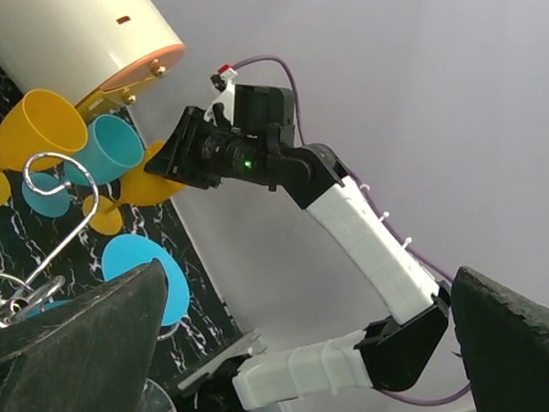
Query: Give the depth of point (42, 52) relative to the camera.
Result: Depth: 0.670 m.
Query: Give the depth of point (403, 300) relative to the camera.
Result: Depth: 0.539 m.
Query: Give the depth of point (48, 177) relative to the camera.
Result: Depth: 0.730 m.
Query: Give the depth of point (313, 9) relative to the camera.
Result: Depth: 0.861 m.
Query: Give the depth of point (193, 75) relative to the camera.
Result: Depth: 0.998 m.
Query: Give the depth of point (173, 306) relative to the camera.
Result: Depth: 0.351 m.
